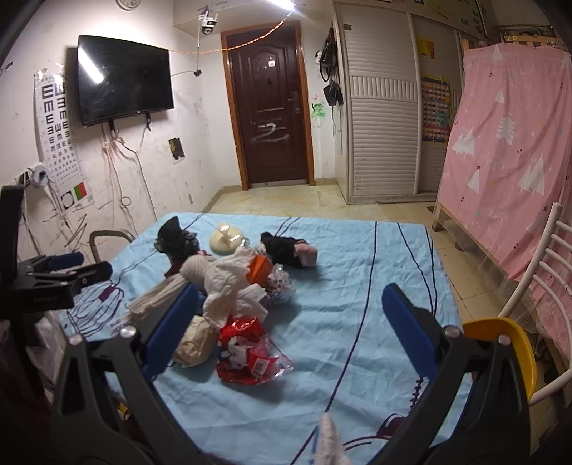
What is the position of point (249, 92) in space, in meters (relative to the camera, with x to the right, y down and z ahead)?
(-0.467, -1.538, 2.188)

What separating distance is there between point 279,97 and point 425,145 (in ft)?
5.463

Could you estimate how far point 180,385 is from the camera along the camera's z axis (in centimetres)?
15.1

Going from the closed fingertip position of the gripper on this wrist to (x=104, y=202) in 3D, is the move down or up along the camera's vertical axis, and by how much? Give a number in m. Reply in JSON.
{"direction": "up", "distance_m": 0.164}

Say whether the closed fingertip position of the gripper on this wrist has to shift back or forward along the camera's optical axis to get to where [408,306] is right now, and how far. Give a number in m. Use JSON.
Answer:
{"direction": "back", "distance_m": 0.045}

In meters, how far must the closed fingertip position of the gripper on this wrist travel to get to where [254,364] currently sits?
0.091

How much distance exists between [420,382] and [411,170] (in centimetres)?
218.8

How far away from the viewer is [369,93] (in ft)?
5.172

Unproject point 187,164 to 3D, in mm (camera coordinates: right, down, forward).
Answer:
(-975, -586, 1887)

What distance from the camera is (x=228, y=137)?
7.947 ft

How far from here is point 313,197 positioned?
7.759 ft

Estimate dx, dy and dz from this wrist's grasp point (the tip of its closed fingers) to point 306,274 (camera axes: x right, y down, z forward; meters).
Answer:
(0.021, 0.028, 0.158)

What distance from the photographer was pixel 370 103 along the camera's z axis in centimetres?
162.0

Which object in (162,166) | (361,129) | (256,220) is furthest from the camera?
(361,129)

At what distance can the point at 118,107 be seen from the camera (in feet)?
2.774

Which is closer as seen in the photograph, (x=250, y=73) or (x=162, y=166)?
(x=162, y=166)

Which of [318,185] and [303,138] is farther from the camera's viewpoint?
[318,185]

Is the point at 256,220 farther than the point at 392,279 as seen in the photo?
Yes

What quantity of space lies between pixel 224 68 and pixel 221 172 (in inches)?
51.80

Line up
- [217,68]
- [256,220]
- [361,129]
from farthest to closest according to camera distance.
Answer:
[217,68]
[361,129]
[256,220]

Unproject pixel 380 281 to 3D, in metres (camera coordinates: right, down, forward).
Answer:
(0.117, 0.071, 0.259)

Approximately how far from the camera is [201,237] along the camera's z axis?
0.396 meters

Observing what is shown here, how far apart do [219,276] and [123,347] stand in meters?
0.160

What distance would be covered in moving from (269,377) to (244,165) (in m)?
2.658

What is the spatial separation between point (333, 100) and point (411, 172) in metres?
1.029

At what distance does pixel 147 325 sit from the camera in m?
0.067

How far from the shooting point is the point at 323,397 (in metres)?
0.144
